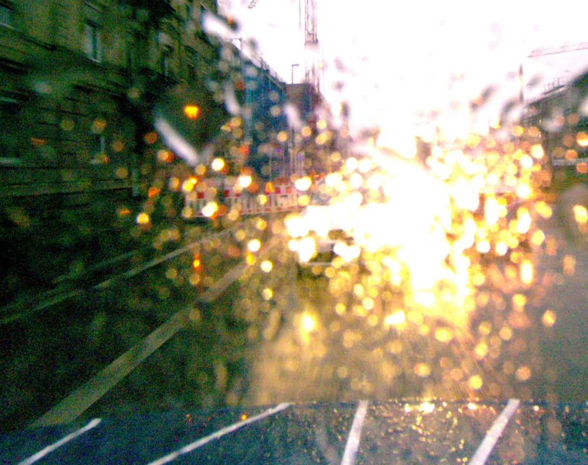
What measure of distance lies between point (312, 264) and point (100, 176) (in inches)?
499

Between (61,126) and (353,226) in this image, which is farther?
(61,126)

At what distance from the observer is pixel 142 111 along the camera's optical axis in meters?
18.9

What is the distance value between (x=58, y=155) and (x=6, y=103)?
6.78 feet

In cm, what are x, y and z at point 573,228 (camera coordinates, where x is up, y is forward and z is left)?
(6, 966, -662)

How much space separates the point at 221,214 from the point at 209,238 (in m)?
0.83

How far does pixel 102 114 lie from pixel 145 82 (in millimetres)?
3631

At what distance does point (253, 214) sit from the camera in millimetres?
15408

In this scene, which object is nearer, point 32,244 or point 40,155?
point 32,244

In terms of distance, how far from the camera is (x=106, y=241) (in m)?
11.8

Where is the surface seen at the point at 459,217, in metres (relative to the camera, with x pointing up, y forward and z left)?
(0.30, 9.24, -3.64)

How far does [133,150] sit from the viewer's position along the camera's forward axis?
792 inches

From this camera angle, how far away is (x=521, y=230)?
9.19 metres

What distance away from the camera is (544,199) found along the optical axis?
608 inches

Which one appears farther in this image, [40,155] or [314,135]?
[314,135]

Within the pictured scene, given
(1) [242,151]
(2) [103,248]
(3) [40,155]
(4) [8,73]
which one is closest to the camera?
(2) [103,248]

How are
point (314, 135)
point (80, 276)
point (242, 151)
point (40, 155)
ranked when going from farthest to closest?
point (314, 135)
point (242, 151)
point (40, 155)
point (80, 276)

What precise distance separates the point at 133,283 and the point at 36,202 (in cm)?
790

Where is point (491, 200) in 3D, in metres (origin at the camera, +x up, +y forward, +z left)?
(0.67, 9.05, -4.31)

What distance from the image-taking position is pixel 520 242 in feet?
28.0

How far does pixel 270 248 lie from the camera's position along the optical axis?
15.8 meters

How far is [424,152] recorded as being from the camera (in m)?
46.7

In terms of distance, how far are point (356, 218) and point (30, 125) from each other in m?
11.2
